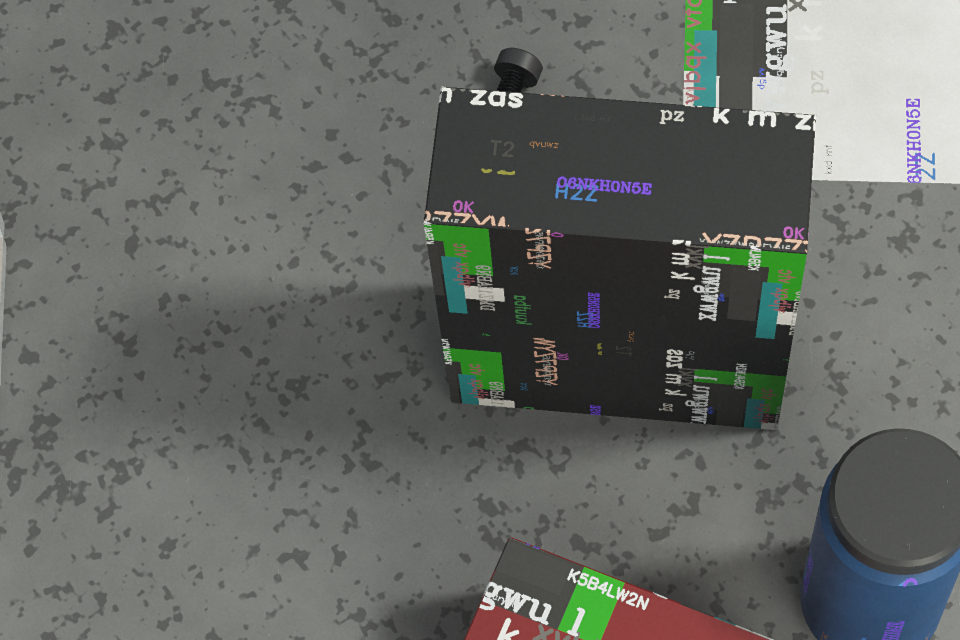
Straight-line distance, the box at (618, 254) to the surface at (810, 67): 280 mm.
The range from the camera to the box at (618, 254) is 1072 mm.
The direct distance between the surface at (496, 639) and the jar at (885, 540) works out to 176 mm.
